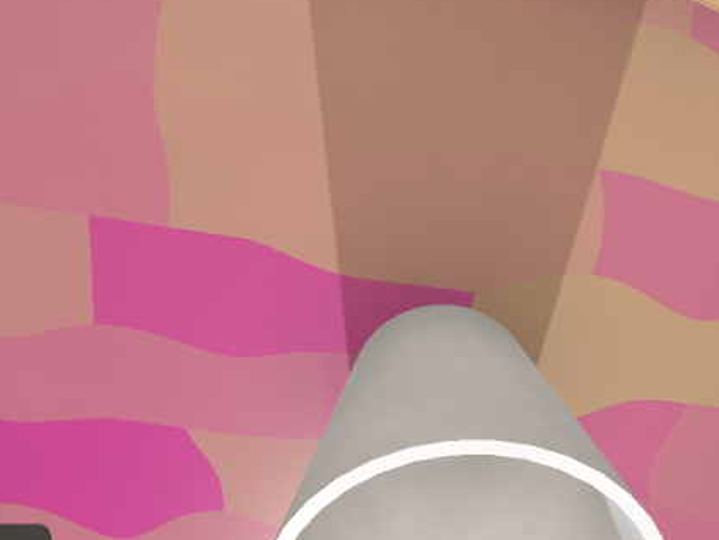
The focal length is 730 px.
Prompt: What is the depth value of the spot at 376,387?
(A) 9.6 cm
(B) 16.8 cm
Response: B

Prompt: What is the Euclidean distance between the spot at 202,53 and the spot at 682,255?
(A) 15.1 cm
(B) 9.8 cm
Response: A

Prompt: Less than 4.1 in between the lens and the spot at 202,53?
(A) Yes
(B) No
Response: B

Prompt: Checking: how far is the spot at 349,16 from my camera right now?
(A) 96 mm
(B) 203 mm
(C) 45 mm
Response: B

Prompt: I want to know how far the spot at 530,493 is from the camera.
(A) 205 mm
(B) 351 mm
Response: A

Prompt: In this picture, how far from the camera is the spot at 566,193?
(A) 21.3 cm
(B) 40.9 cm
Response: A

